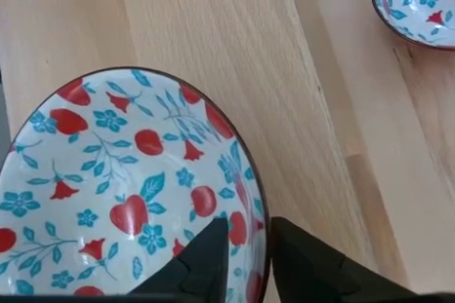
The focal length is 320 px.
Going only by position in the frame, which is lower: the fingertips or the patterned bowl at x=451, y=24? the fingertips
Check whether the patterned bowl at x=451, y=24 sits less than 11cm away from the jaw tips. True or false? false
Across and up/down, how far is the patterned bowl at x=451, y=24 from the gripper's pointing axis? right 16.5cm, up 8.5cm
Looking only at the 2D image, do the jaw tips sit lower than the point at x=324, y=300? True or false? false
